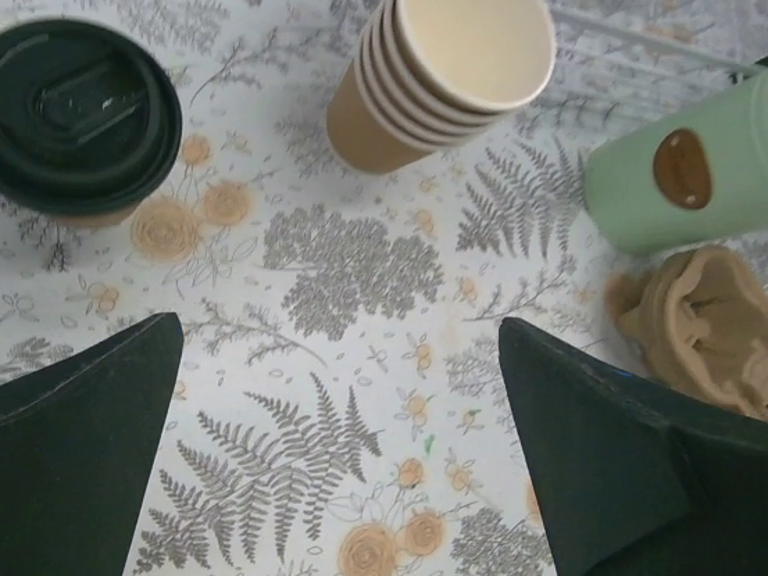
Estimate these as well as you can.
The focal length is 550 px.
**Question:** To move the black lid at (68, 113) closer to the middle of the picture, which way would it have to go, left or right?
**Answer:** right

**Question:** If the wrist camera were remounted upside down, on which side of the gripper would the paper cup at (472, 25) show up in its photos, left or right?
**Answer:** left

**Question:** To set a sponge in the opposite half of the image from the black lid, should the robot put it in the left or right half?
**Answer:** right

